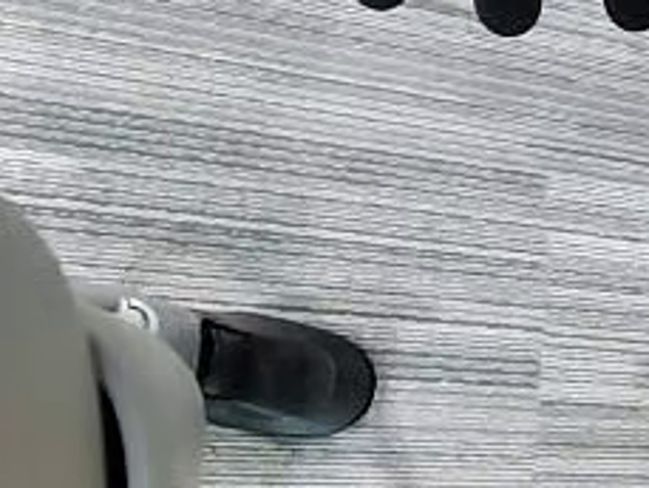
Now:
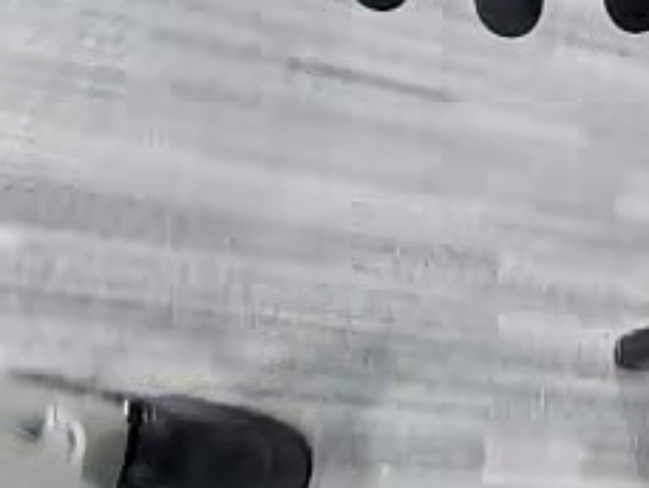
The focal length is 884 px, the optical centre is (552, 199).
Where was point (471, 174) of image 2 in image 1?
[515, 93]
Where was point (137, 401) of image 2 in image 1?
[206, 318]
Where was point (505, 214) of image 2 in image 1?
[550, 133]
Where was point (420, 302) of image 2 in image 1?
[470, 221]
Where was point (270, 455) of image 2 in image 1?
[334, 370]
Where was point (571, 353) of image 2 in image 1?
[620, 271]
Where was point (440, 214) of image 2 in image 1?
[486, 134]
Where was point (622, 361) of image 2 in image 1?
out of view
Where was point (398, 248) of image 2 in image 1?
[446, 168]
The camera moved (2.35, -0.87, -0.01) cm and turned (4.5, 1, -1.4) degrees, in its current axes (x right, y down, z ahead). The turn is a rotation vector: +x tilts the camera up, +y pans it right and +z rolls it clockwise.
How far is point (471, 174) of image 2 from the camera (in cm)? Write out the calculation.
Same point in image 1: (515, 93)
Lens distortion: small
Without the rotation = (515, 93) rotated by (-4.5, -1, 1.4) degrees = (502, 162)
Parallax in x = 502 - 471 = 31 px
Pixels from centre = 502 - 552 = -50 px
Depth = (focal length × move right - pixels from centre × move ahead) / parallax = (884 × 2.35 - (-50) × (-0.01)) / 31 = (2077.4 - 0.5) / 31 = 2076.9 / 31 = 67.0 cm
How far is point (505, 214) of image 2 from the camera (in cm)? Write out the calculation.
Same point in image 1: (550, 133)
Lens distortion: small
Without the rotation = (550, 133) rotated by (-4.5, -1, 1.4) degrees = (535, 202)
Parallax in x = 535 - 505 = 30 px
Pixels from centre = 535 - 552 = -17 px
Depth = (focal length × move right - pixels from centre × move ahead) / parallax = (884 × 2.35 - (-17) × (-0.01)) / 30 = (2077.4 - 0.17) / 30 = 2077.23 / 30 = 69.2 cm
